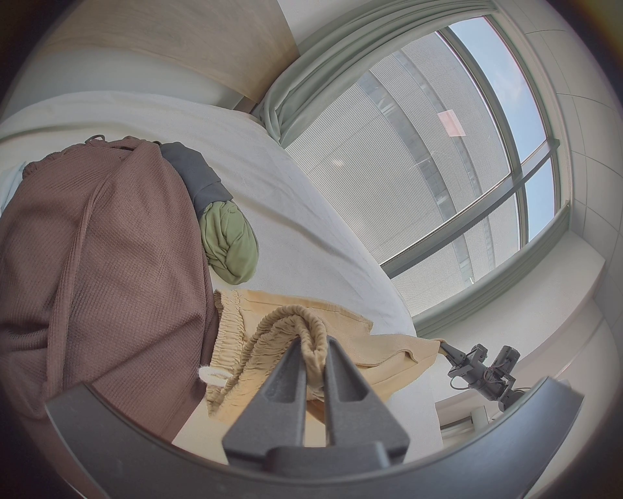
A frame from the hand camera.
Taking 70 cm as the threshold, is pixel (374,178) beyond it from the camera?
Yes.
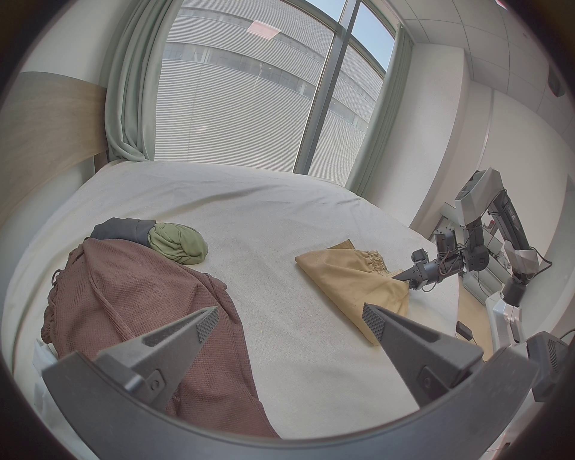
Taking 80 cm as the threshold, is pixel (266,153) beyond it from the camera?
Yes.
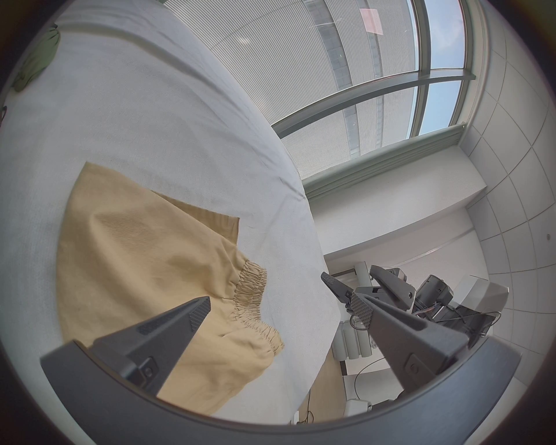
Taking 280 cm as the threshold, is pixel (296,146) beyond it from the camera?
No.
